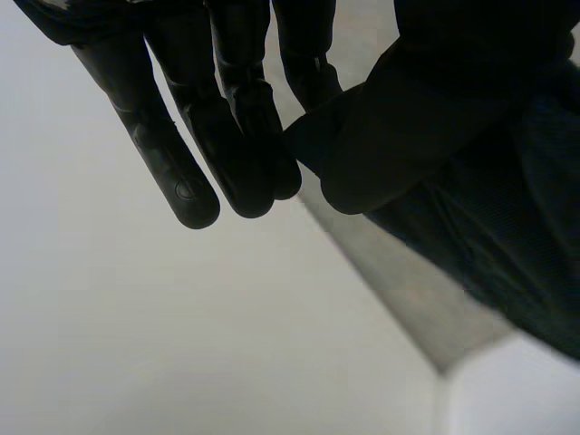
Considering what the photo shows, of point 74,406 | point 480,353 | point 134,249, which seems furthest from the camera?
point 480,353

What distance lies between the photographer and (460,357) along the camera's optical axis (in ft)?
1.865

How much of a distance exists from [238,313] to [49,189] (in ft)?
0.830

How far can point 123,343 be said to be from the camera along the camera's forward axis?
35.0 centimetres

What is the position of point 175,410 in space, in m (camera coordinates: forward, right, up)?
(0.342, -0.112, -0.185)

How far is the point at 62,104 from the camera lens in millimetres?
446

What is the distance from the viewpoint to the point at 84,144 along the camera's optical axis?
436mm

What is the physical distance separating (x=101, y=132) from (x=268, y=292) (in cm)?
30.1

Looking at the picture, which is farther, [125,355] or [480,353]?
[480,353]

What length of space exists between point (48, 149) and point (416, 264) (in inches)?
20.77

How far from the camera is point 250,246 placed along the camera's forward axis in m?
0.499

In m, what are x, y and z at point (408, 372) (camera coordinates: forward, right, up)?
(0.529, 0.176, -0.227)

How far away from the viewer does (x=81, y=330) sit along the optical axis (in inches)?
13.20

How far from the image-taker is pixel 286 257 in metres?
0.528

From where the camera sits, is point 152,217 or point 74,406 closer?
point 74,406

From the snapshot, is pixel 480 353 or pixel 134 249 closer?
pixel 134 249

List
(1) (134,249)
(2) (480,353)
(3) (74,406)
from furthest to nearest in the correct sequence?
(2) (480,353) > (1) (134,249) > (3) (74,406)

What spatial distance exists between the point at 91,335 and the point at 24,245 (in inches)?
4.38

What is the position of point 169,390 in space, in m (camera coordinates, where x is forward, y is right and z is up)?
(0.350, -0.120, -0.168)

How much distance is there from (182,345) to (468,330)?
0.434 m

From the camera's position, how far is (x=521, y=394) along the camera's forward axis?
0.420 m

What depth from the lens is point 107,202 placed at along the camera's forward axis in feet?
1.363

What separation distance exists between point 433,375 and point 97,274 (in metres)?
0.510
